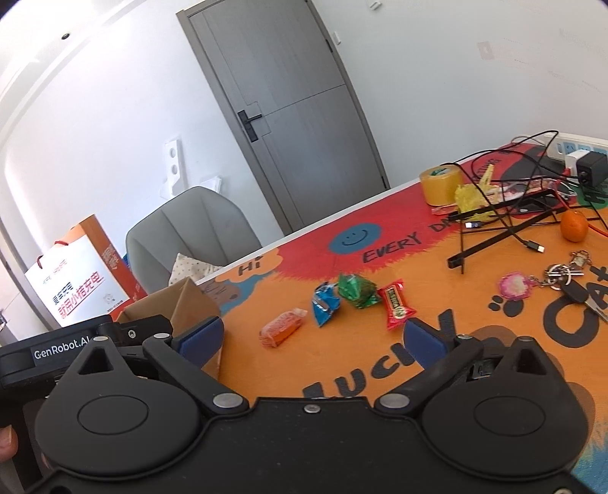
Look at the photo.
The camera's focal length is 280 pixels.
I want the one farther from the camera, pixel (305, 155) or the orange snack @ (283, 327).
Pixel (305, 155) is further.
Can you tell how far pixel (343, 141) is from the camera?
Pixel (343, 141) sits about 1871 mm away.
What's the distance from my viewpoint to pixel (340, 339)?
Maybe 305 mm.
